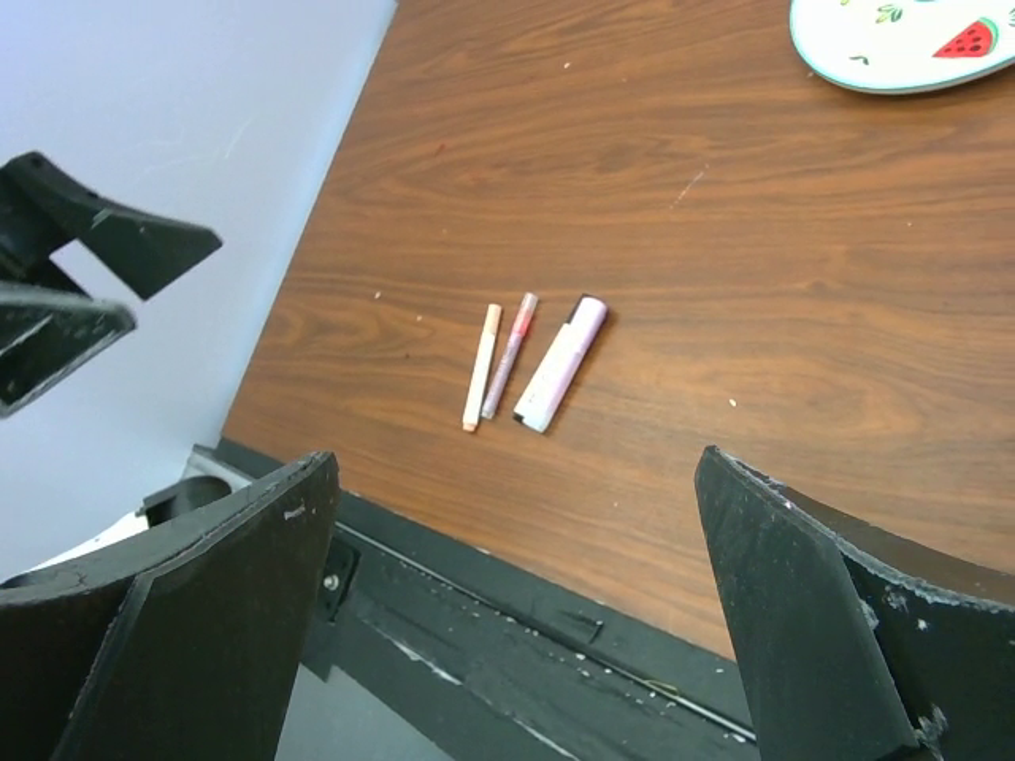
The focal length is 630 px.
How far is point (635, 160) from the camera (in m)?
0.55
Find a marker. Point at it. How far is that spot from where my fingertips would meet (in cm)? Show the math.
Where the fingertips would meet: at (514, 465), depth ≈ 14.9 cm
Marker: at (536, 405), depth ≈ 51.3 cm
Ahead = object depth - fingertip depth = 51.3 - 14.9 = 36.4 cm
Right of the fingertips ≈ 1.5 cm
Down from the fingertips ≈ -0.6 cm
Straight-line distance = sqrt(ahead^2 + right^2 + down^2) = sqrt(36.4^2 + 1.5^2 + (-0.6)^2) = 36.4 cm
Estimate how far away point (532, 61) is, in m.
0.69
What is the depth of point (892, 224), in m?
0.40
